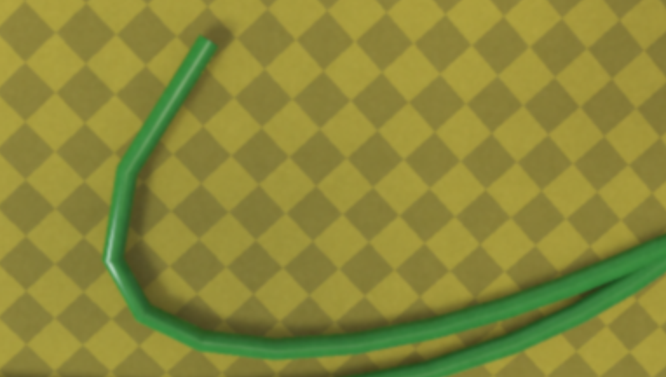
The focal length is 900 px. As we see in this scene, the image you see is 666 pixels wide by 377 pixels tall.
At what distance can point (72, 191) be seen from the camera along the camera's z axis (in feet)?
0.598

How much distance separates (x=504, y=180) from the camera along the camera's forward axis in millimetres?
200

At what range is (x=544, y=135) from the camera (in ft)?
0.655

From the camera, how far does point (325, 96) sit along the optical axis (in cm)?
18.8

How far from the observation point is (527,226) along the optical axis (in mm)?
204

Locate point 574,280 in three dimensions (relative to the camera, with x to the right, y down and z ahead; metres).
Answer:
(0.051, 0.019, 0.204)

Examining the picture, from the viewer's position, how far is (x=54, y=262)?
185 mm

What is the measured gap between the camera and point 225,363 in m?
0.198

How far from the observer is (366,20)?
18.6 cm

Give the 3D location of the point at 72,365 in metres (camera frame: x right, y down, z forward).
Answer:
(-0.056, 0.039, 0.191)

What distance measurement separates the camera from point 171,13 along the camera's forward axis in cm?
17.8
